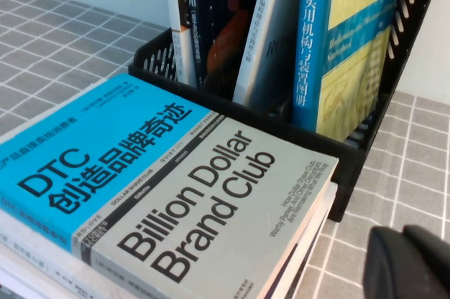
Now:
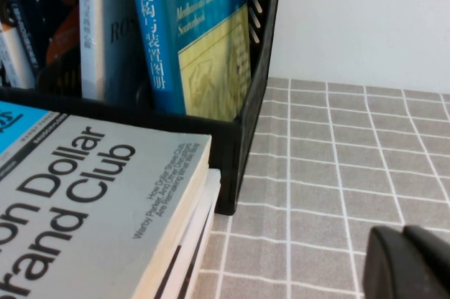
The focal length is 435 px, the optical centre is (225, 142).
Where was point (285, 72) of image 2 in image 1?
[413, 87]
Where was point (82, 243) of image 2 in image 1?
[233, 230]
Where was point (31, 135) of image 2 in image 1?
[198, 130]
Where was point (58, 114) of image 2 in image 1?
[218, 114]
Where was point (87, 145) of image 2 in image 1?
[238, 147]
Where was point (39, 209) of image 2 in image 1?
[203, 195]
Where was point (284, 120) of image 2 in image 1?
[402, 138]
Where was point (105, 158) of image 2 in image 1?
[251, 161]
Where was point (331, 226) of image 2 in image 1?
hidden
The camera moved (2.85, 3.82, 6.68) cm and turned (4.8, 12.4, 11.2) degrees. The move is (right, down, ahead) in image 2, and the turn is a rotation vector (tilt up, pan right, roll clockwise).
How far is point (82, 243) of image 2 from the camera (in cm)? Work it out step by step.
In image 1: (233, 230)
Lens distortion: small
Corrected for the turn = (233, 230) rotated by (-4.8, -12.4, -11.2) degrees = (159, 276)
Shift in x = 159 - 82 = 77 px
Pixels from centre = 159 - 225 = -66 px
Depth = (focal length × move right - pixels from centre × move ahead) / shift = (435 × 2.85 - (-66) × 6.68) / 77 = (1239.75 - (-440.88)) / 77 = 1680.63 / 77 = 21.8 cm
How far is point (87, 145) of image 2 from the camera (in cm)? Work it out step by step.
In image 1: (238, 147)
Lens distortion: small
Corrected for the turn = (238, 147) rotated by (-4.8, -12.4, -11.2) degrees = (148, 191)
Shift in x = 148 - 87 = 61 px
Pixels from centre = 148 - 225 = -77 px
Depth = (focal length × move right - pixels from centre × move ahead) / shift = (435 × 2.85 - (-77) × 6.68) / 61 = (1239.75 - (-514.36)) / 61 = 1754.11 / 61 = 28.8 cm
